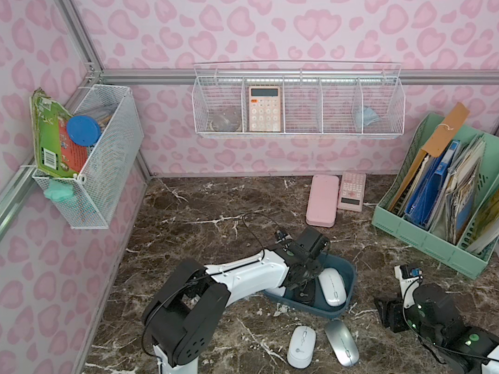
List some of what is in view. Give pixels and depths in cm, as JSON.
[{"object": "white flat mouse", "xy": [300, 350], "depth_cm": 82.4}, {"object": "magazines stack", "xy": [463, 171], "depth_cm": 88.5}, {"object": "white mesh side basket", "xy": [114, 108], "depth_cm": 84.4}, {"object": "pink pencil case", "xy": [323, 198], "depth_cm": 114.1}, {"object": "blue folder", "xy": [423, 200], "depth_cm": 99.9}, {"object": "green file organizer", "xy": [449, 197], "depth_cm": 87.5}]
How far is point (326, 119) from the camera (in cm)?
114.3
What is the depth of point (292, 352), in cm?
82.5
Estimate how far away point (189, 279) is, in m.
0.51
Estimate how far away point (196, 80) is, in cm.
93.3
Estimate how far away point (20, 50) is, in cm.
71.4
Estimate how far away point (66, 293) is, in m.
0.85
